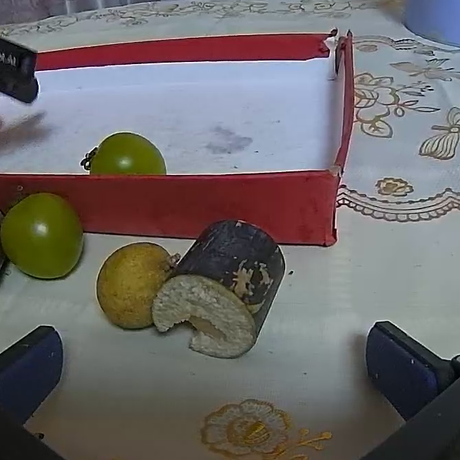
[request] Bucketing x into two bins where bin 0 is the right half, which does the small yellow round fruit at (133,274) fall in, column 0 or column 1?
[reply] column 1
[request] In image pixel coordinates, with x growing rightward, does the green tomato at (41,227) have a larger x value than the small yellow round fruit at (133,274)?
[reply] no
